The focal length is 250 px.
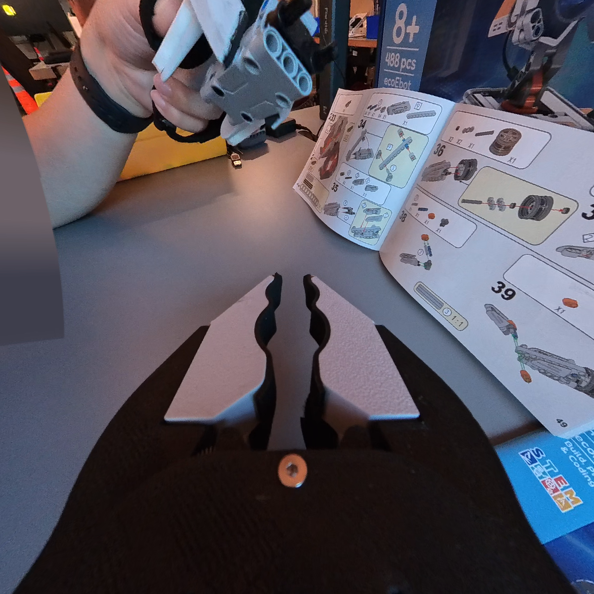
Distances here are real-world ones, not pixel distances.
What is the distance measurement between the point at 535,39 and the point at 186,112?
0.216 metres

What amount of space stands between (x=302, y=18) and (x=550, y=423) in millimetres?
222

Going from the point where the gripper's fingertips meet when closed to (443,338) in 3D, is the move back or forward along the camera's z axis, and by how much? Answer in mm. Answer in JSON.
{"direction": "forward", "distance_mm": 32}

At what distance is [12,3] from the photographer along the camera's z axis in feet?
12.487

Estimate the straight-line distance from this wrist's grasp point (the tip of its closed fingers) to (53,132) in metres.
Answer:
0.303

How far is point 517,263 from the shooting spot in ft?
0.482

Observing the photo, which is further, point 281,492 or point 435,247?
point 435,247

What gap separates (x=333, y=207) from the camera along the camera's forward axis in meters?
0.265

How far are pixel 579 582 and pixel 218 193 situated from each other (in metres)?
0.442

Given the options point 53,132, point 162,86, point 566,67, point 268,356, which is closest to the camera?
point 268,356

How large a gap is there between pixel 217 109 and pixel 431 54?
0.538 ft

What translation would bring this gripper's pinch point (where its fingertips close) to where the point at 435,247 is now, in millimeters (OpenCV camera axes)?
(105, -24, 34)

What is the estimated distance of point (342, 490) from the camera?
47mm

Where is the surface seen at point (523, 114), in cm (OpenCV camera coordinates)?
(13.3, -10.7, 14.7)

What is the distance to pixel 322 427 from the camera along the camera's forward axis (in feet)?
0.498

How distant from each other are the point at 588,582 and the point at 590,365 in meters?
0.090

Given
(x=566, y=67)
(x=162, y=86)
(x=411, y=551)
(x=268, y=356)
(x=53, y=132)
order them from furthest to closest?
(x=53, y=132)
(x=162, y=86)
(x=566, y=67)
(x=268, y=356)
(x=411, y=551)

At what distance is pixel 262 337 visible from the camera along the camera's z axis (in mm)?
102

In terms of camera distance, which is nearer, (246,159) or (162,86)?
(162,86)

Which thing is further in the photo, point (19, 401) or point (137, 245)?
point (137, 245)

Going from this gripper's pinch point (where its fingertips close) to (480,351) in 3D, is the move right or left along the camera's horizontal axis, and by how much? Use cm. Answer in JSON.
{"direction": "right", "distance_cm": 12.3}

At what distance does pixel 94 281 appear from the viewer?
25.6 cm

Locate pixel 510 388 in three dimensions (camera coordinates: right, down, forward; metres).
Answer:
(0.130, 0.056, 0.152)

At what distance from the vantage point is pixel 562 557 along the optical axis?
0.352 ft

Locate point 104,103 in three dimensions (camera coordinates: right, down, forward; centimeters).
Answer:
(-17.2, -17.3, 22.2)

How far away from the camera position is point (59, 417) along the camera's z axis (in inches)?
6.59

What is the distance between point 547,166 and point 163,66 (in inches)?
8.35
